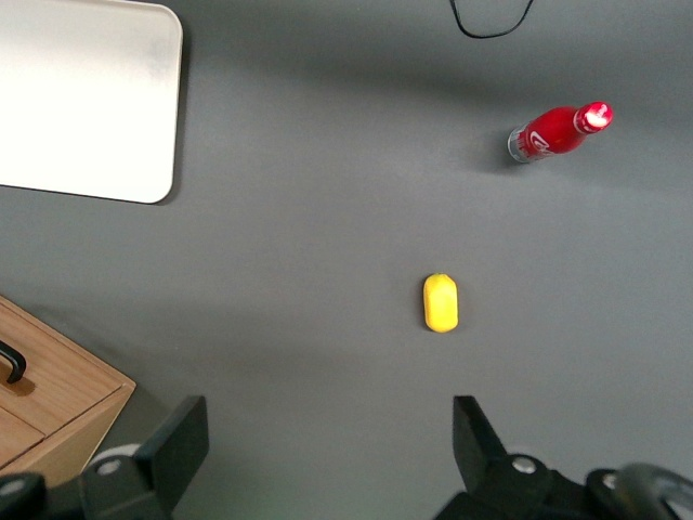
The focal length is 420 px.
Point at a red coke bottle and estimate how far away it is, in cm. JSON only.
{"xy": [559, 130], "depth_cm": 44.0}
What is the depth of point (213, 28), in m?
0.565
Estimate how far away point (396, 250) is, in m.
0.598
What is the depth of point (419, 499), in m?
0.645
